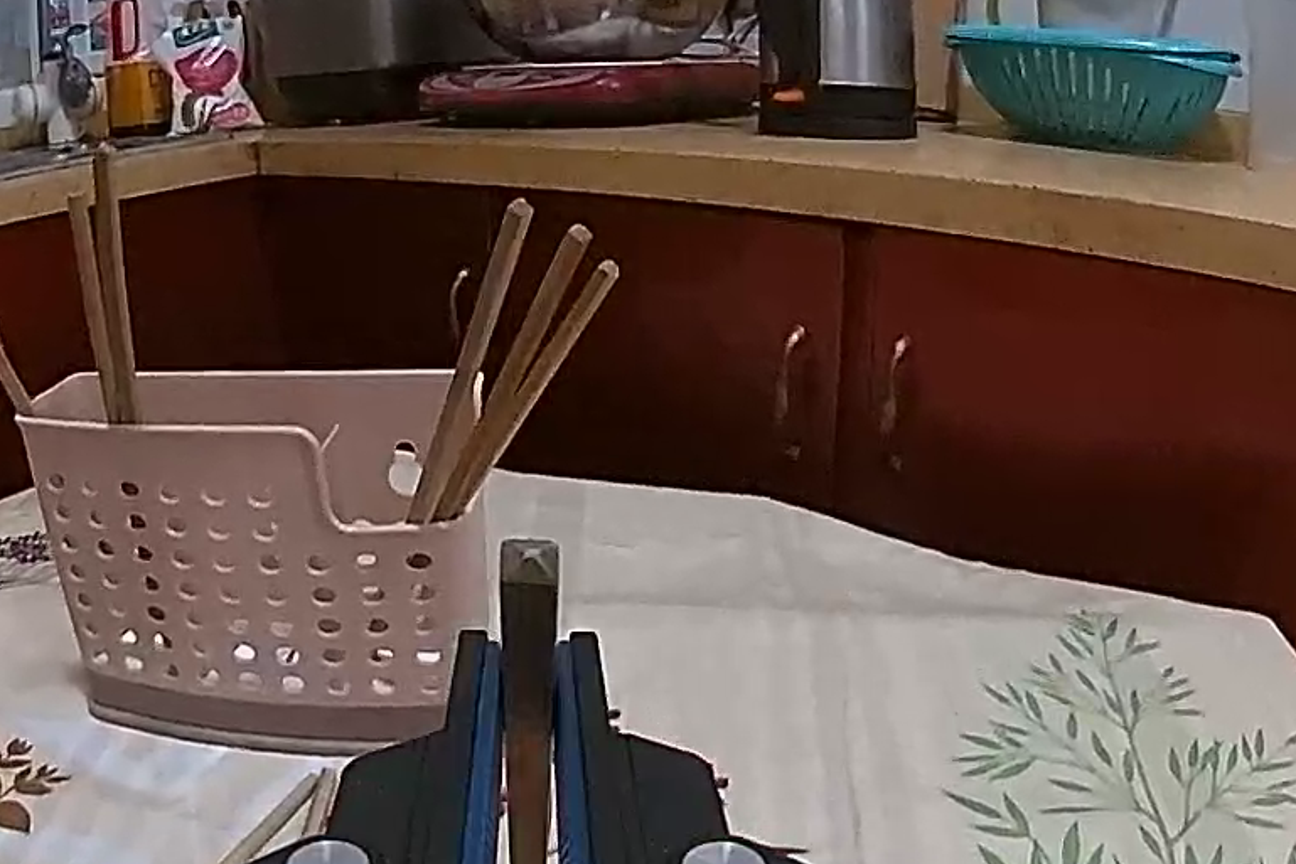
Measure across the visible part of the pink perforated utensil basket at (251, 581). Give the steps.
True size ≈ 15.7 cm
Opposite edges: (253, 373), (255, 744)
Apparent size = √((255 − 253)² + (744 − 373)²) = 371 px
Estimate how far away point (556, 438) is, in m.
0.942
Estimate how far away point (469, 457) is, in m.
0.354
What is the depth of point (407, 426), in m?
0.421
